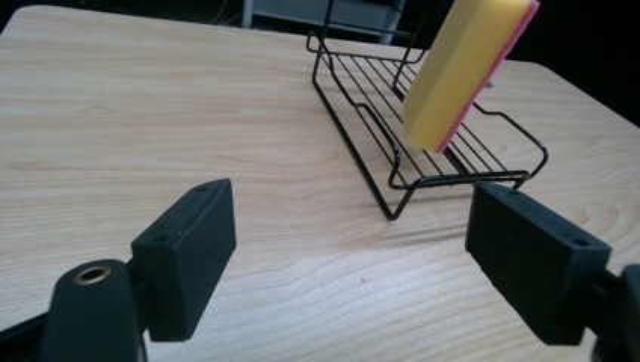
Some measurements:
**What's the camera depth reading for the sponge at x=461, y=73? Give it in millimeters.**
About 207mm

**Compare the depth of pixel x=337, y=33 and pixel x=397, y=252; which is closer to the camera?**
Pixel x=397, y=252

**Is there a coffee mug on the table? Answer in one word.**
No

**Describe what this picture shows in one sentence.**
A black wire rack with a yellow and pink sponge stands on a light wood-grain table, with two dark gripper fingers in the foreground.

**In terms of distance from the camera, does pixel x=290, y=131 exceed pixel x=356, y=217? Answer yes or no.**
Yes

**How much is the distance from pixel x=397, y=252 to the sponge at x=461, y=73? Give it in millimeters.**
About 123mm

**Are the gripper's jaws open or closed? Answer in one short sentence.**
The gripper's jaws are open.

